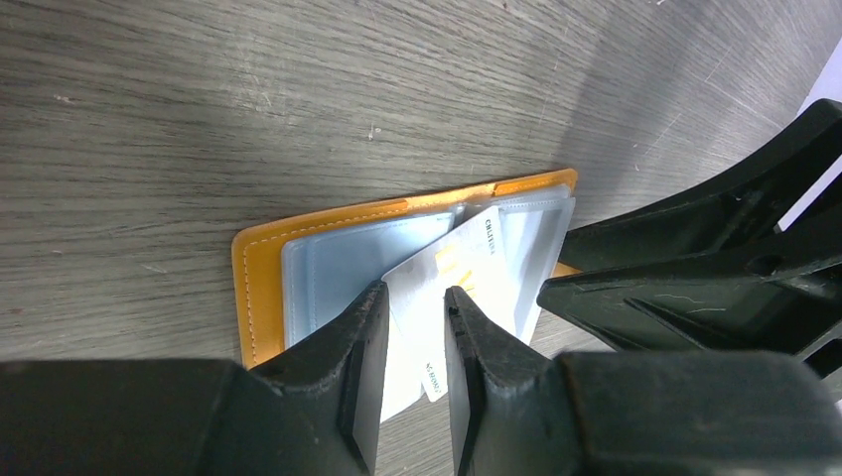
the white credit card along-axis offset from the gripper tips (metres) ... 0.020
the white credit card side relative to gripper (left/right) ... right
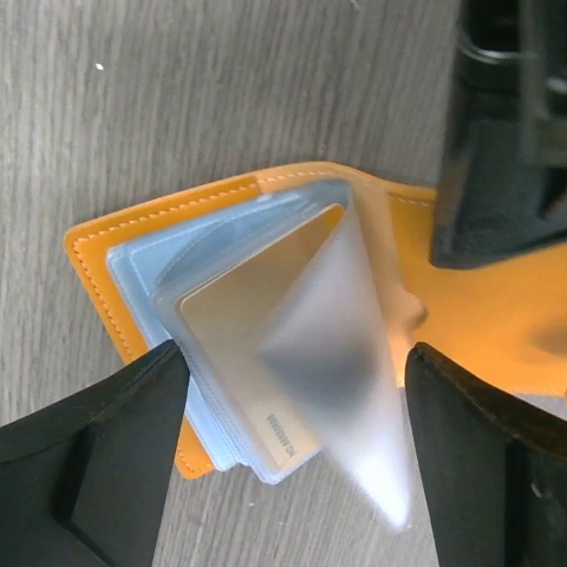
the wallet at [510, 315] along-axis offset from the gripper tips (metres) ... 0.012
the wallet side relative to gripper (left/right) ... right
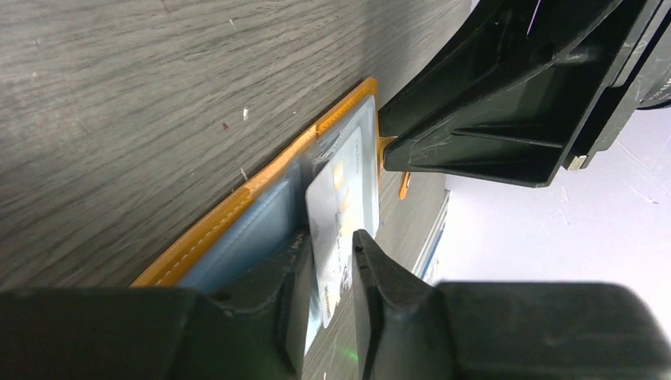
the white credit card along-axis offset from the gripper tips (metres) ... 0.015
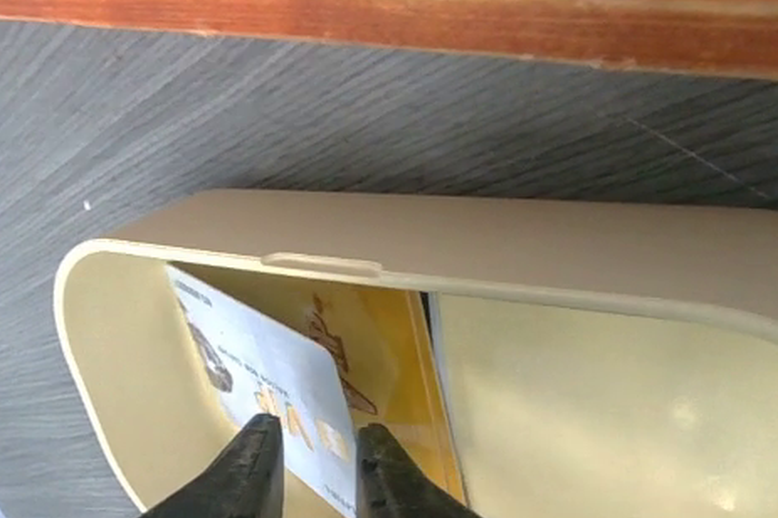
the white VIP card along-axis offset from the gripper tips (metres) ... 0.015
